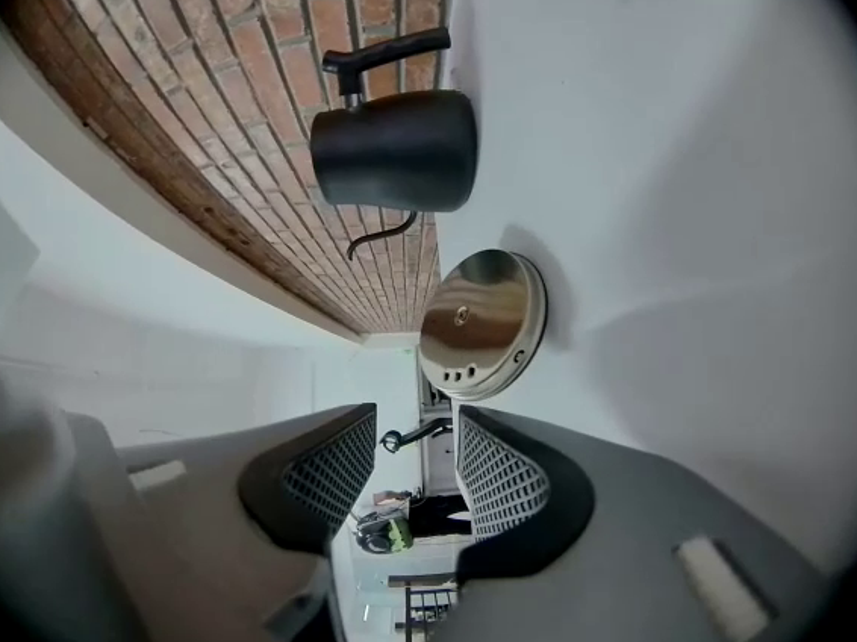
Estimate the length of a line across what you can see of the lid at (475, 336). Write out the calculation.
True size ≈ 8.2 cm
Edge pixels: (439, 391), (526, 260)
Apparent size = √((526 - 439)² + (391 - 260)²) = 157 px
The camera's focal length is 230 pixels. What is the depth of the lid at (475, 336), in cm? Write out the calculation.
Distance = focal length · true size / apparent size = 230 · 8.2 / 157 = 12.0 cm
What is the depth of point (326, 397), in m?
2.74
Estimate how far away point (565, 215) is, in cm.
8.2
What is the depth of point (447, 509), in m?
2.28
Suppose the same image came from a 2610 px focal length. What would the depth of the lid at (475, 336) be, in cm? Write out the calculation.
Distance = focal length · true size / apparent size = 2610 · 8.2 / 157 = 136.3 cm
